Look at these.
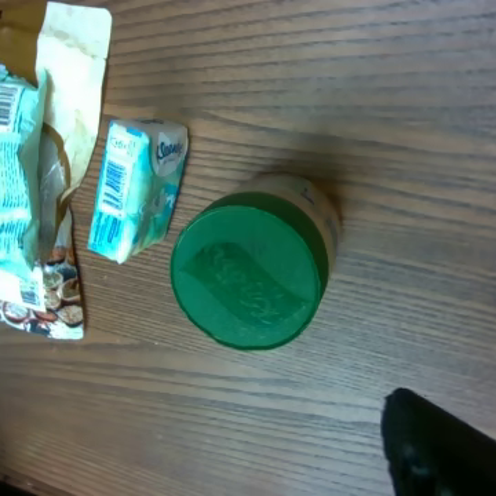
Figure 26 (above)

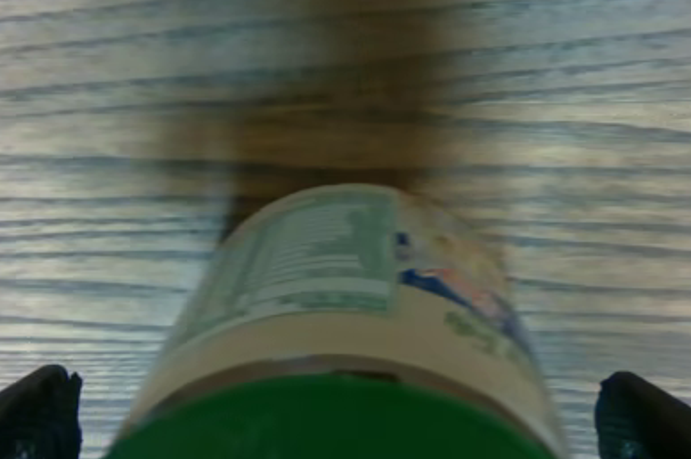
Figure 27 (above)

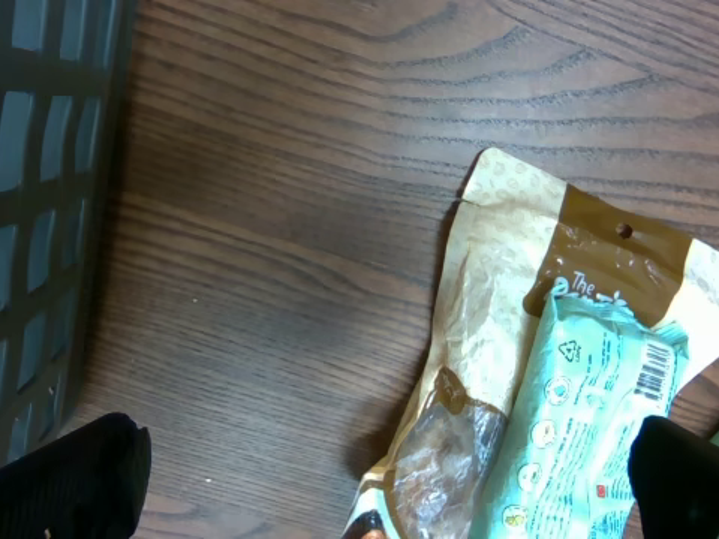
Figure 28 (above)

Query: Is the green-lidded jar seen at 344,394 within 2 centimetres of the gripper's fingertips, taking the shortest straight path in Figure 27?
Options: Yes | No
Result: No
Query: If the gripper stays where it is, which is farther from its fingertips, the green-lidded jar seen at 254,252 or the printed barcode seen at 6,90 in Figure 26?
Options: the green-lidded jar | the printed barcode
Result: the printed barcode
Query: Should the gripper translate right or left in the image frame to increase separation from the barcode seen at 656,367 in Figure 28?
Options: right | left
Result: left
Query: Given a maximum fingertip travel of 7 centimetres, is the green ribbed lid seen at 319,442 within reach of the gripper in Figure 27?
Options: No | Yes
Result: Yes
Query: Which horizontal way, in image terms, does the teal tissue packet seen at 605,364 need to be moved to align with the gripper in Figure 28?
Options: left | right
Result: left
